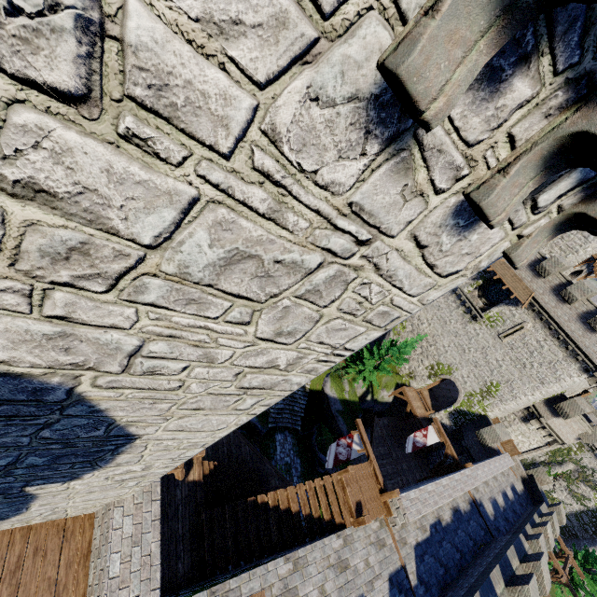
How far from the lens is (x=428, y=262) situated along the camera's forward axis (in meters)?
2.32

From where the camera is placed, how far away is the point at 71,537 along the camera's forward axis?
6172mm

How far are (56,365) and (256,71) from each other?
2264 millimetres

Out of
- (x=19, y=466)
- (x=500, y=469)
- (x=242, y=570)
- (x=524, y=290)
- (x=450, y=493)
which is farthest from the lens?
(x=524, y=290)

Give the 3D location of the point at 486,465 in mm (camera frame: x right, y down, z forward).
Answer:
(13164, 11727, 20906)

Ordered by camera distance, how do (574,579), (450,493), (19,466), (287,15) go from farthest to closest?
(574,579)
(450,493)
(19,466)
(287,15)

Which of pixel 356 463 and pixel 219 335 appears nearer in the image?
pixel 219 335

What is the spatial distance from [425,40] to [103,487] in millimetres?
6926

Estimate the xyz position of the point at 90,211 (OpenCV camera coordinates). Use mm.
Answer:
(-911, -381, 1305)

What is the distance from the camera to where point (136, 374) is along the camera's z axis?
2484mm

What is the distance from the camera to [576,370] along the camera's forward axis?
24516 millimetres

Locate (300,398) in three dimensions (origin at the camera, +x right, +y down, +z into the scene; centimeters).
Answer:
(20, 860, 2559)

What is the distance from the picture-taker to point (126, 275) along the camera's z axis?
1.64m

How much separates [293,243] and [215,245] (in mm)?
453

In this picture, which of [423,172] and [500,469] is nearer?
[423,172]

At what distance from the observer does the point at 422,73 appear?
1.06m

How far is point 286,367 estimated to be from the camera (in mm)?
3193

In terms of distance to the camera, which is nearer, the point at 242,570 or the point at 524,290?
the point at 242,570

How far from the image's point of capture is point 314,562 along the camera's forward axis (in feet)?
30.9

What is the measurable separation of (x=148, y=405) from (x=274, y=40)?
3146 millimetres

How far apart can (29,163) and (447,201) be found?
2.05 metres

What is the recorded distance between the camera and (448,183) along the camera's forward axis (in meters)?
1.73

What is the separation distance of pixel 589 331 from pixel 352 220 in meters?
32.6
